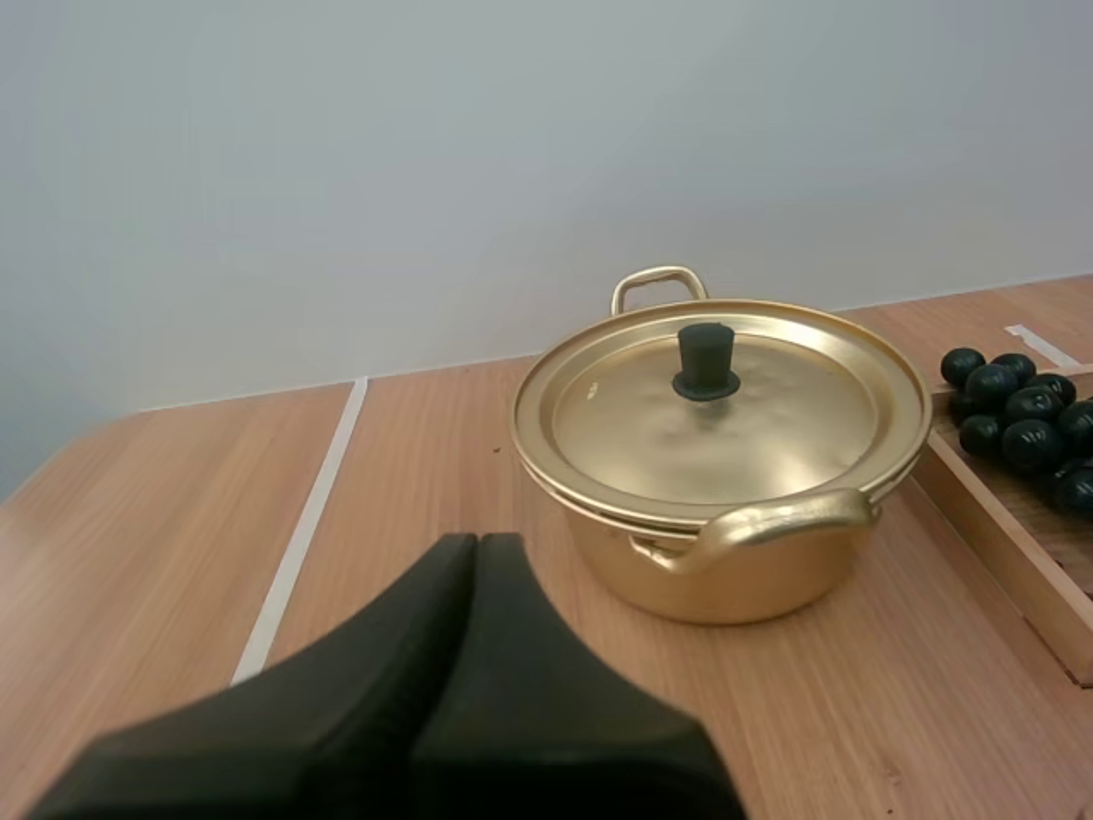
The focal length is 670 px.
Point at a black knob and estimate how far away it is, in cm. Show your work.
Pixel: (707, 359)
Edges: (707, 323), (707, 400)
Span in the image = 400 - 323 = 77 px
True span ≈ 3.1 cm
Depth = focal length · true span / span in the image = 670 · 3.1 / 77 = 27.0 cm
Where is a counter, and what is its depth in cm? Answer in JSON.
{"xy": [169, 513], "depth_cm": 39.1}
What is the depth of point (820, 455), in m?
0.243
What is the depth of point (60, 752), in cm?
26.0
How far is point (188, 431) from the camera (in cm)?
47.5
